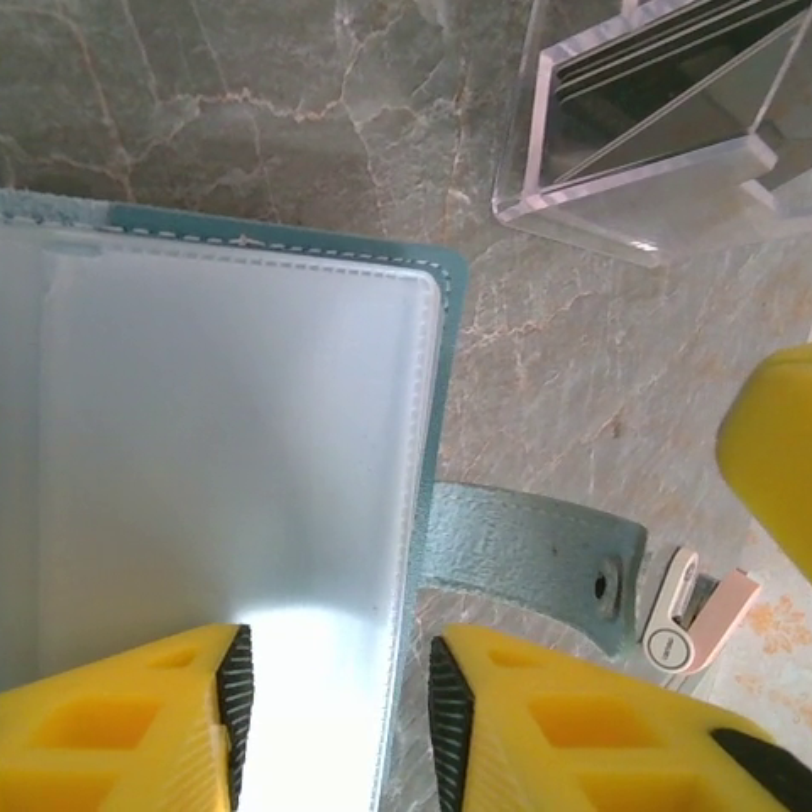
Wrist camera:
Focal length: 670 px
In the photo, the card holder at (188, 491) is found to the left of the gripper.
